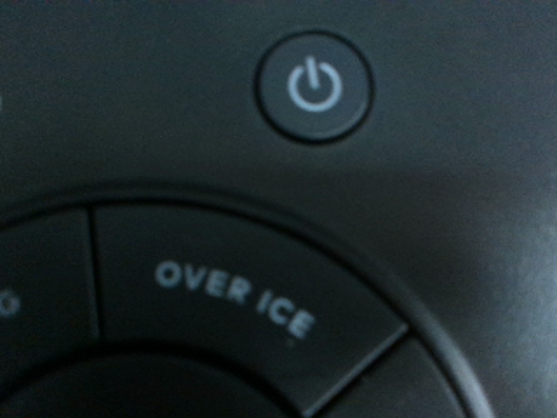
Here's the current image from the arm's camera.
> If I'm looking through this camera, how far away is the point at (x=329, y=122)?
The depth is 5.5 cm.
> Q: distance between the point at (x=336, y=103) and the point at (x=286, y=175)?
Somewhere around 0.9 cm.
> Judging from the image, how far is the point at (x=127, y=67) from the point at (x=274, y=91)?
Close to 1.5 cm.
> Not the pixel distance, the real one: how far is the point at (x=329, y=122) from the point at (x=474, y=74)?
It comes to 1.7 cm.
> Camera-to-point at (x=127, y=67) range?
Estimated at 5.5 cm.
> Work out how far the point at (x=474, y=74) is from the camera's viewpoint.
About 5.8 cm from the camera.
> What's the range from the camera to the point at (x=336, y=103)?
Somewhere near 5.5 cm.
